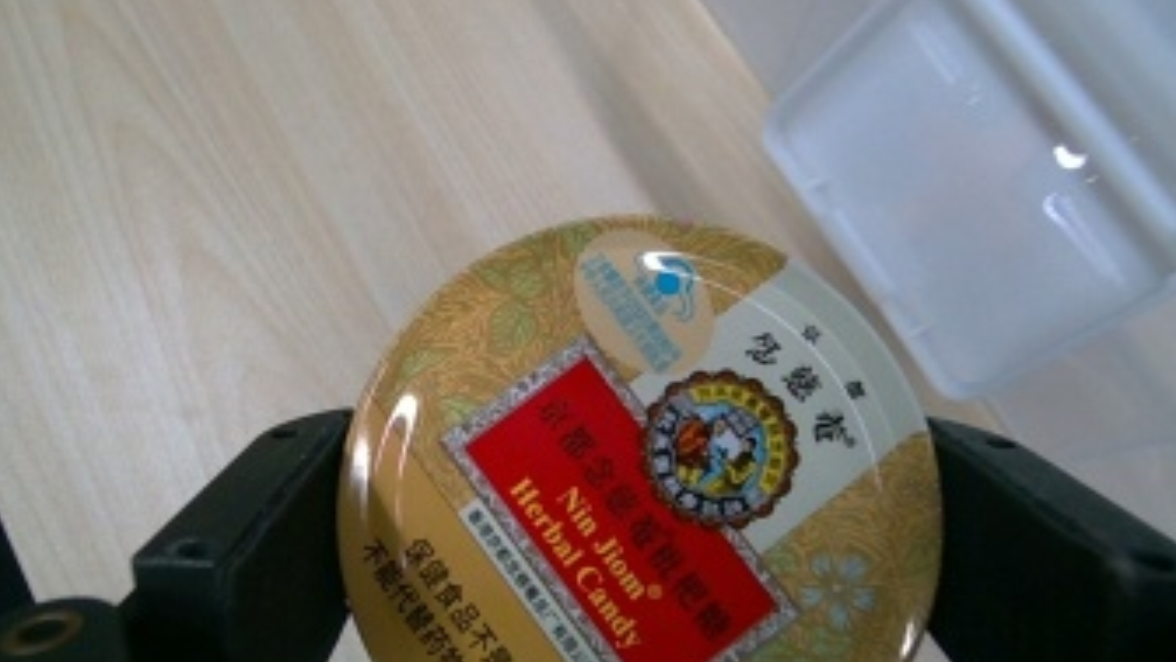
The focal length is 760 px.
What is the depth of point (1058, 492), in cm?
7.3
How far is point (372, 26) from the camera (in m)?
0.215
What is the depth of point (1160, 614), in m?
0.060
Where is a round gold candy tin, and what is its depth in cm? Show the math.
Position in the image: (642, 485)
Endpoints: (341, 516), (939, 516)
Size in pixels = 939 − 341 = 598 px
True size ≈ 5.9 cm
Depth = focal length × true size ÷ size in pixels = 760 × 5.9 ÷ 598 = 7.5 cm
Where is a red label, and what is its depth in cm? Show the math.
Position in the image: (652, 572)
Endpoints: (524, 400), (715, 654)
Size in pixels = √((715 − 524)² + (654 − 400)²) = 318 px
True size ≈ 3.0 cm
Depth = focal length × true size ÷ size in pixels = 760 × 3.0 ÷ 318 = 7.2 cm
